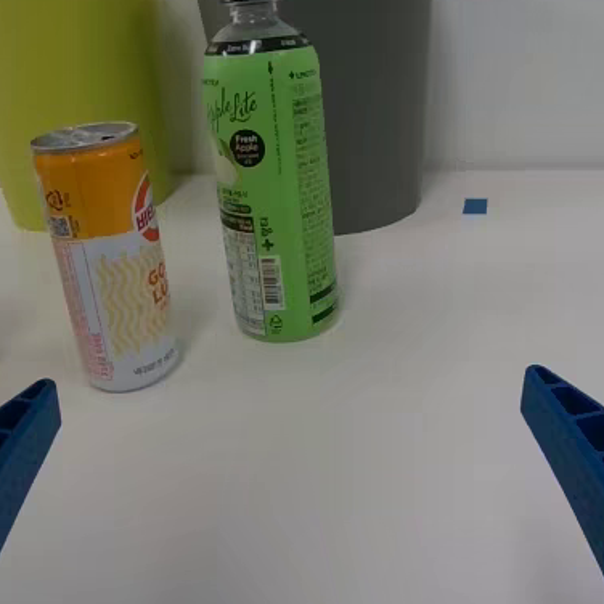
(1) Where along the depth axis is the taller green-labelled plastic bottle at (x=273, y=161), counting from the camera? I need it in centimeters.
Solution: 32.3 centimeters
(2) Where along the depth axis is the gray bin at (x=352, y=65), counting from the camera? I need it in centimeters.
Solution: 45.3 centimeters
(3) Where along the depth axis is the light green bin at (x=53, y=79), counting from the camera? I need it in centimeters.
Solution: 52.2 centimeters
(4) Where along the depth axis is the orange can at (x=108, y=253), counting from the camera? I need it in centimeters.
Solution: 30.2 centimeters
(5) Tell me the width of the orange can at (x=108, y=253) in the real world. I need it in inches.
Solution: 2.0 inches
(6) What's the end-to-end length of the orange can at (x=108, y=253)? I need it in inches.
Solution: 5.4 inches
